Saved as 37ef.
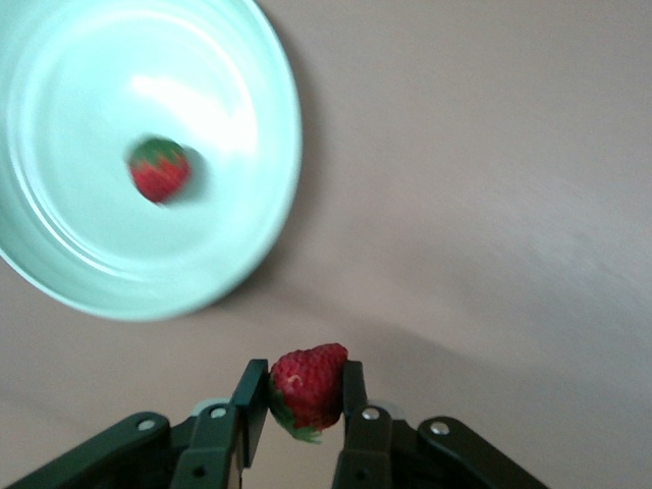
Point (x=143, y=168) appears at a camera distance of 7.9 in.
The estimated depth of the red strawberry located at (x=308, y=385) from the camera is 5.4 in.
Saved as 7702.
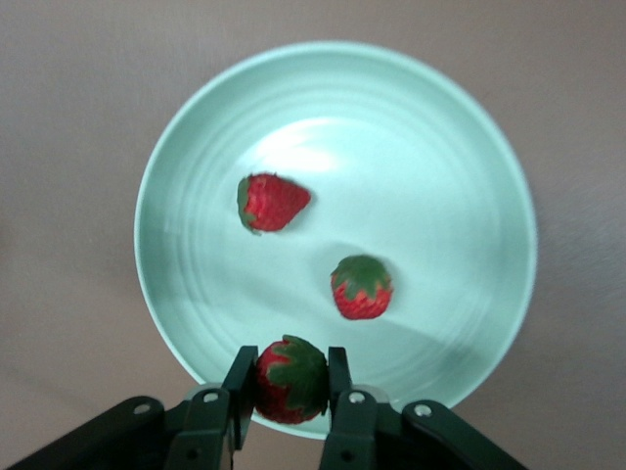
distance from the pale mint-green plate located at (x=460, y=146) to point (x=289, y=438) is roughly 7.8 in
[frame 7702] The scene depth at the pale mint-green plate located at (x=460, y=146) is 7.1 in.
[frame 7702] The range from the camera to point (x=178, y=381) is 9.6 in.
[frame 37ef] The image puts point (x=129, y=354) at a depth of 10.0 in.
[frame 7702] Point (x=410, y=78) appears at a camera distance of 6.7 in.
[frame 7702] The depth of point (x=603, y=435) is 8.1 in.
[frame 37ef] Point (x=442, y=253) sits 8.7 in from the camera.
